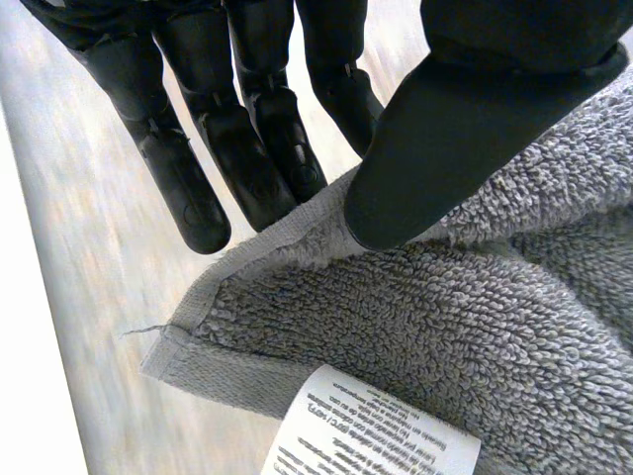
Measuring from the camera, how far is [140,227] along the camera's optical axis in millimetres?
555

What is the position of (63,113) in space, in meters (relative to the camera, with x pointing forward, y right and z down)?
(0.566, -0.373, -0.188)

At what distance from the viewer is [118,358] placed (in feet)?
1.725

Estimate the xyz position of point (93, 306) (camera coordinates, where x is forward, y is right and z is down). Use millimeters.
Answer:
(535, -311, 91)

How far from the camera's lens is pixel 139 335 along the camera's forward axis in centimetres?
53.3

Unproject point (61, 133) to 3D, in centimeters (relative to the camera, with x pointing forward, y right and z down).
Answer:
(56.2, -37.3, -15.7)

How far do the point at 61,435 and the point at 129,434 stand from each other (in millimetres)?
77

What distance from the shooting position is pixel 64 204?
551mm

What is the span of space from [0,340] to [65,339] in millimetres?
69

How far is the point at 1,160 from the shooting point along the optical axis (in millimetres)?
519

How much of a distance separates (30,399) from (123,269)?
18.9 centimetres

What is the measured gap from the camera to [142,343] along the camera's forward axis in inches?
20.90

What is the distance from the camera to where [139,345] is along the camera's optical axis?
530 millimetres

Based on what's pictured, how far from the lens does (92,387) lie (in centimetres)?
51.7

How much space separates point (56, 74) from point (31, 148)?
11.8 centimetres

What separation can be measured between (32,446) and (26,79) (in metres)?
0.504

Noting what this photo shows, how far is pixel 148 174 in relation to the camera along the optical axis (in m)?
0.564

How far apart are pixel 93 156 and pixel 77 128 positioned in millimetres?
49
